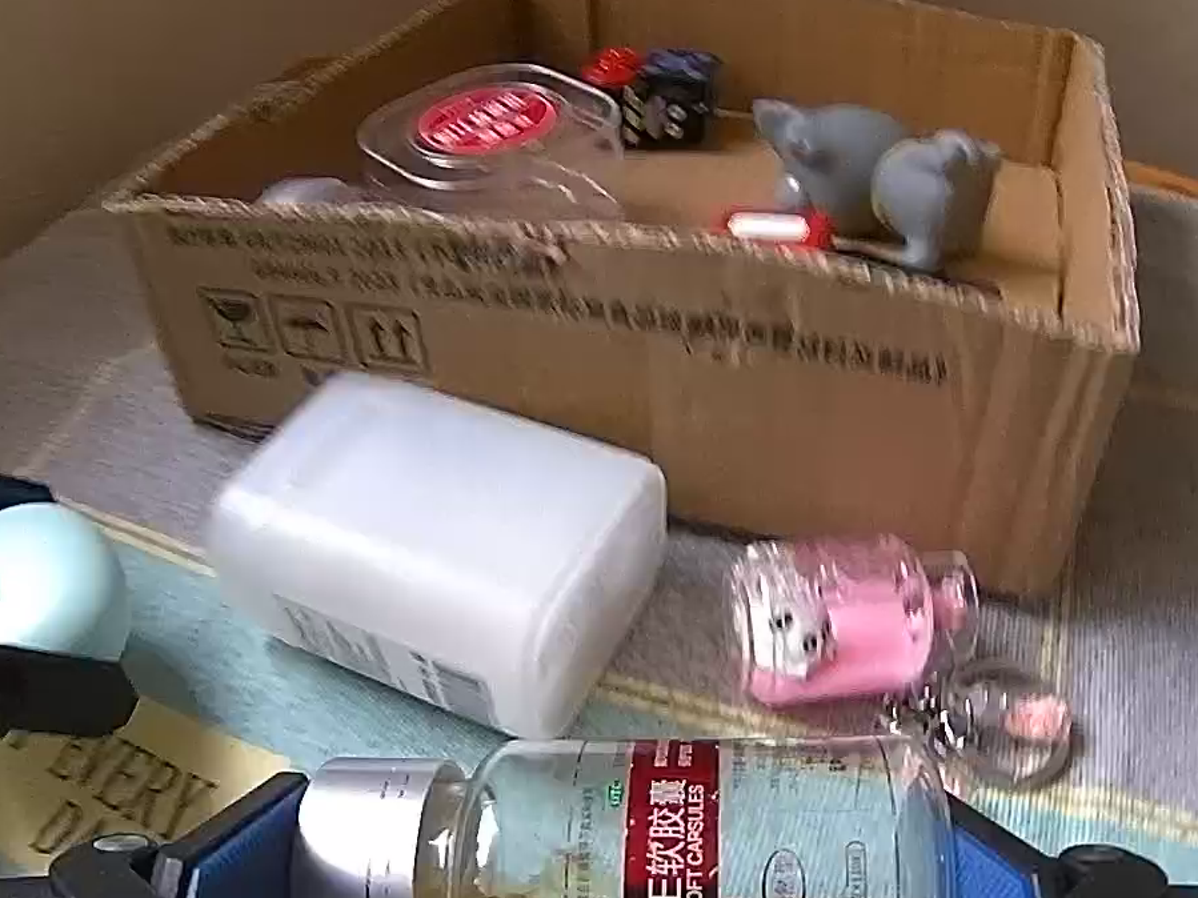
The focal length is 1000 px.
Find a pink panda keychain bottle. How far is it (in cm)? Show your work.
Location: (834, 618)
Edge pixels: (851, 540), (858, 695)
Size in pixels = √((858 - 851)² + (695 - 540)²) = 155 px
True size ≈ 3.2 cm
Distance from the camera = focal length · true size / size in pixels = 1000 · 3.2 / 155 = 20.6 cm
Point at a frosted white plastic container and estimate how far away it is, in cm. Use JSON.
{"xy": [464, 553], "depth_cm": 19.0}
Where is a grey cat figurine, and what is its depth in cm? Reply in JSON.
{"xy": [930, 192], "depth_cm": 26.6}
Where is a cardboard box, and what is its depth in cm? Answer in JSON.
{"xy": [797, 391], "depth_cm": 19.9}
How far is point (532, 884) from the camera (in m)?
0.117
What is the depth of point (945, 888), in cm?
11.3
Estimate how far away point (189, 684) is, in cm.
22.1
